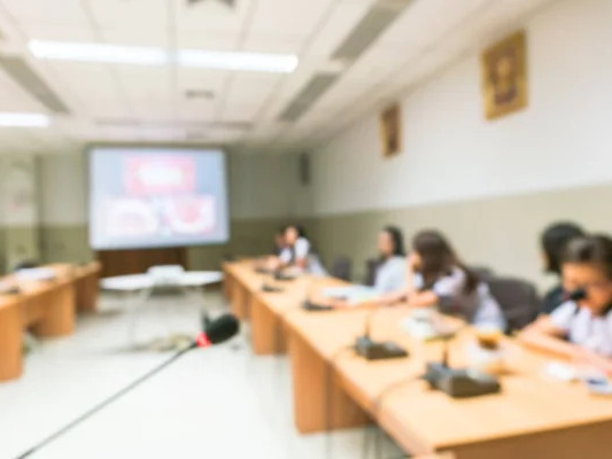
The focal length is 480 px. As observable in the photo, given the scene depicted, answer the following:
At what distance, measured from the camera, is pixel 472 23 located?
3378 millimetres

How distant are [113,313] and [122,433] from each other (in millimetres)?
4186

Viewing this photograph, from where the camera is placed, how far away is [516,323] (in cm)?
279

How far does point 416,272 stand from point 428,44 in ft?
5.85

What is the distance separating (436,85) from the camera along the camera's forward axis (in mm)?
4511

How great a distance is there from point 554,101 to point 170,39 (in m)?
2.66

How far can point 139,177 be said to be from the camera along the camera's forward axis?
7.23m

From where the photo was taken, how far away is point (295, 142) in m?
7.97

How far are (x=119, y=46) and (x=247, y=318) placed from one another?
3216 millimetres

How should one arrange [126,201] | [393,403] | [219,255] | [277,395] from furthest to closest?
[219,255]
[126,201]
[277,395]
[393,403]

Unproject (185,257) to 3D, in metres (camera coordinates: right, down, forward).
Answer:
(-2.12, 0.49, 8.49)

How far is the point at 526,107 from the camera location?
339cm

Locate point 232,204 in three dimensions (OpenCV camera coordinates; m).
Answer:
(-1.35, -0.45, 8.87)

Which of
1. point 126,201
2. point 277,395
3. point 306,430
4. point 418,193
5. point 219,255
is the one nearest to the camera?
point 306,430

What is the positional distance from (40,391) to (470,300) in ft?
9.86

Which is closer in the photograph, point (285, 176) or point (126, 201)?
point (126, 201)

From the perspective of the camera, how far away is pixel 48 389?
3.49 m

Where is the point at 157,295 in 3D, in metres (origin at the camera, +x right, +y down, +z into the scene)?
(-2.48, 1.11, 8.10)

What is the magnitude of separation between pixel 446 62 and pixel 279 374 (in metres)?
2.96

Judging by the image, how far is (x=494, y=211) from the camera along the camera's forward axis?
382cm

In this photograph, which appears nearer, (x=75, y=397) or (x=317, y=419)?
(x=317, y=419)

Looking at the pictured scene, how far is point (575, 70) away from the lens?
2.95 m

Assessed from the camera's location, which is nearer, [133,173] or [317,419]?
[317,419]
